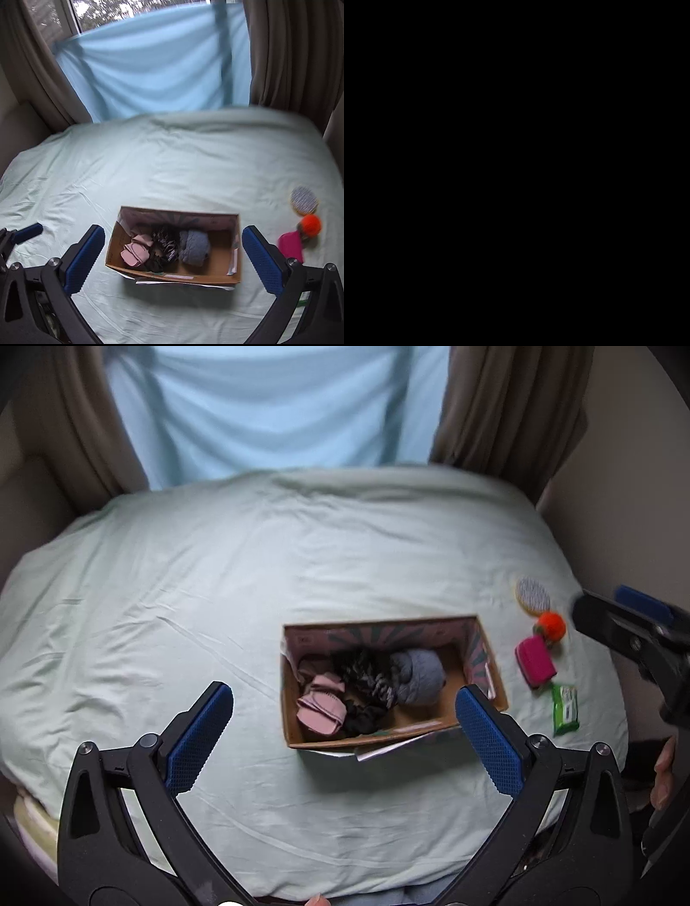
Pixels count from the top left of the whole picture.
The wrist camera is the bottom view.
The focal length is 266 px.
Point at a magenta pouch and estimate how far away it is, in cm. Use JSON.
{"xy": [535, 660], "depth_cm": 43.9}
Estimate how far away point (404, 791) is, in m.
0.34
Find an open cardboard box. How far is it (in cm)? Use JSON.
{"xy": [484, 648], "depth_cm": 38.5}
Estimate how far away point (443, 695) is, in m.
0.43
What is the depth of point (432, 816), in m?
0.32
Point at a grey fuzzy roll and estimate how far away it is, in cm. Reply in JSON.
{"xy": [420, 676], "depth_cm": 38.9}
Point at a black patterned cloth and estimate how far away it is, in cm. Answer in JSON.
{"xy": [367, 677], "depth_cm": 40.9}
